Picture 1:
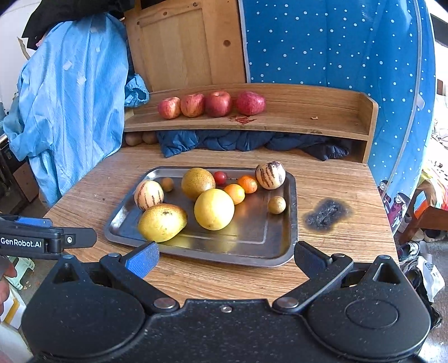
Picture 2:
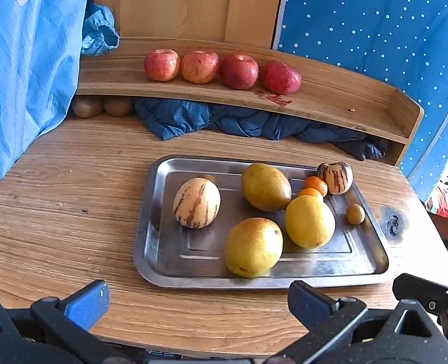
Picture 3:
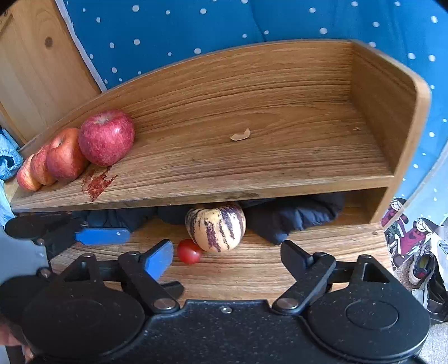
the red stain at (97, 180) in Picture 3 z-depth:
20.7cm
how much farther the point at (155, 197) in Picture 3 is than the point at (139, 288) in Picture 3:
10.2cm
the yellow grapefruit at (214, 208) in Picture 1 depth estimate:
27.4cm
